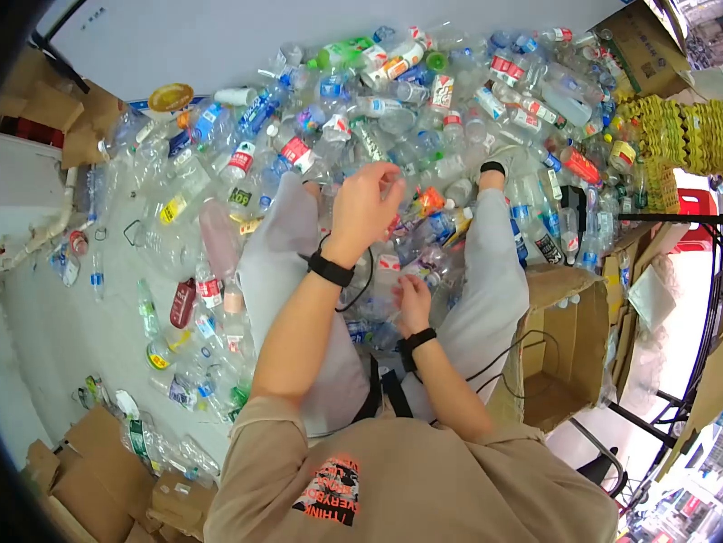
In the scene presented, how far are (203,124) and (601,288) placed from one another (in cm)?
134.7

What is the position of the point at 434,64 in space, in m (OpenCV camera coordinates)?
(0.200, -0.610, 0.631)

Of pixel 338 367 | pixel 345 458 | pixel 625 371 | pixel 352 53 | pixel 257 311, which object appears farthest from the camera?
pixel 625 371

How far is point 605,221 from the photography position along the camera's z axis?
0.797 m

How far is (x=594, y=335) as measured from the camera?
2.156 ft

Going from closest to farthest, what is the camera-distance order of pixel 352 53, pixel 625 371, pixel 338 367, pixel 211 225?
1. pixel 338 367
2. pixel 352 53
3. pixel 211 225
4. pixel 625 371

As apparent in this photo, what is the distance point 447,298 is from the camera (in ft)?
2.878

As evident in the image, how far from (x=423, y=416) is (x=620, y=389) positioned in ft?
4.576

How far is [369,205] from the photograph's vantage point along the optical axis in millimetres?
350

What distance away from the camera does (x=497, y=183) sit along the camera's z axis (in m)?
0.757

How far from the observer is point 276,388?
33.3 cm

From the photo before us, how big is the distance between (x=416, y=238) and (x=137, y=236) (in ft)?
3.169

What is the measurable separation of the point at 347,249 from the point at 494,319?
14.78 inches

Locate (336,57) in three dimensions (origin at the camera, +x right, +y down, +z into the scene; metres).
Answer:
(-0.083, -0.563, 0.577)

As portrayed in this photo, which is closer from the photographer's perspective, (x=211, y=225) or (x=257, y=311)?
(x=257, y=311)

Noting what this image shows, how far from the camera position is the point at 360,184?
340 millimetres

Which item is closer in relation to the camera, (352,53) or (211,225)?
(352,53)

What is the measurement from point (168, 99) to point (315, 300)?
0.873m

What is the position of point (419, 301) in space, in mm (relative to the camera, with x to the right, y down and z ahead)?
(111, 58, 524)

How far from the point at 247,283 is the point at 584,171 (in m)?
1.177

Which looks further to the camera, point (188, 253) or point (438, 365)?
point (188, 253)

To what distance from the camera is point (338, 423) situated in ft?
1.420

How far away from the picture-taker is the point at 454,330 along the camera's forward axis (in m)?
0.543
